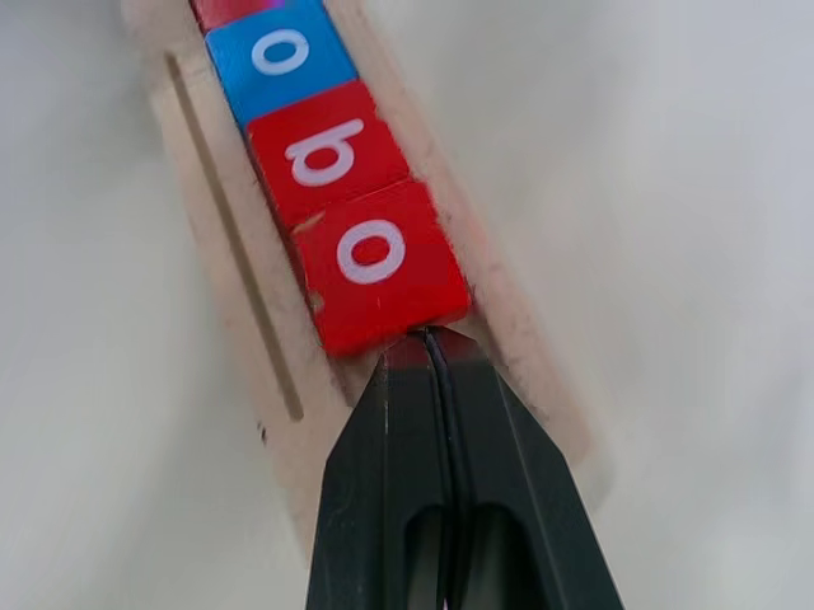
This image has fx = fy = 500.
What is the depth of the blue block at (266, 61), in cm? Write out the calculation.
Actual size ≈ 3.1 cm
Endpoints: (223, 82), (335, 30)
Apparent size = √((335 - 223)² + (82 - 30)²) = 123 px
Depth = focal length · actual size / apparent size = 500 · 3.1 / 123 = 12.6 cm
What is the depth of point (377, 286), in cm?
10.0
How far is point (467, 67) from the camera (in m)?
0.140
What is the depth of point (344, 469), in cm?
6.2
